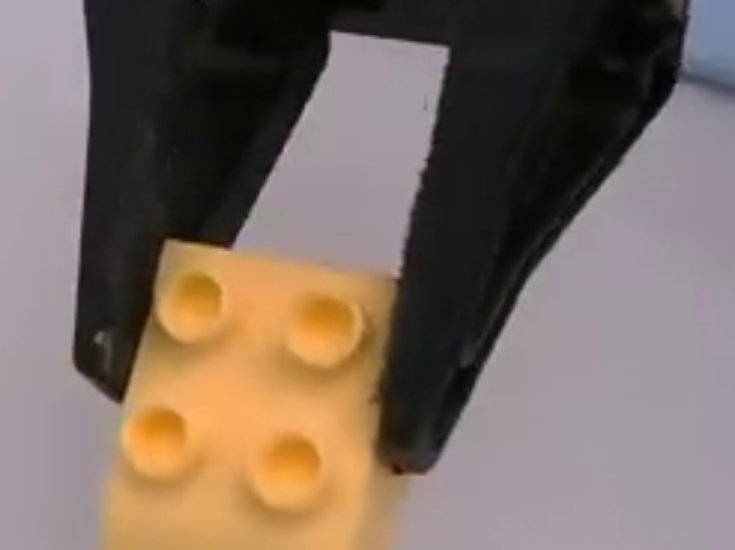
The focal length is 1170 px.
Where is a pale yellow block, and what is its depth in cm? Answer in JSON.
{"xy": [255, 494], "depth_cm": 13.2}
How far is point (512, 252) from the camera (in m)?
0.132
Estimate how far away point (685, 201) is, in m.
0.438
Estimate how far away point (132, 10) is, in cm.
13.3
